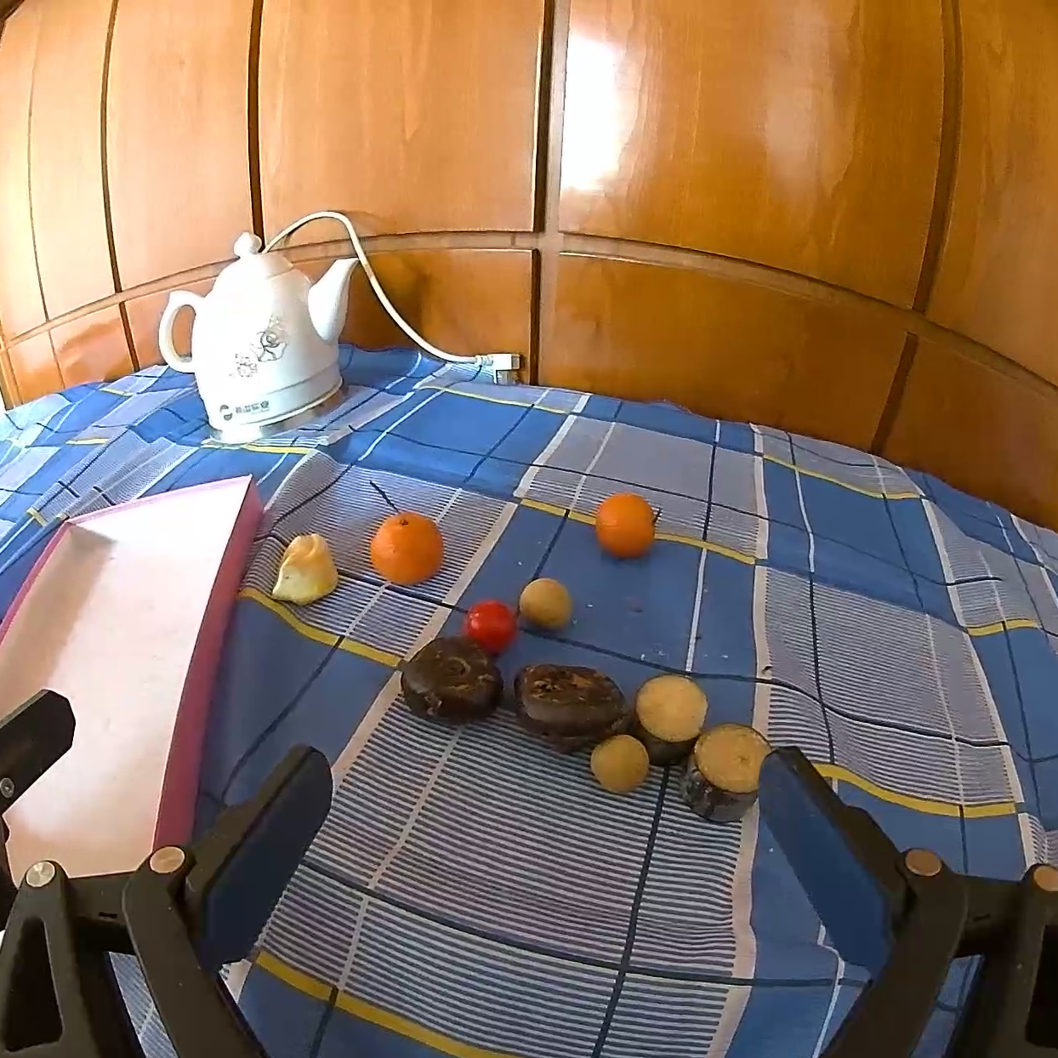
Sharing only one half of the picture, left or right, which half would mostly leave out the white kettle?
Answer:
right
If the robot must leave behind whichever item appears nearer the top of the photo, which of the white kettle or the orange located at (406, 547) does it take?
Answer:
the orange
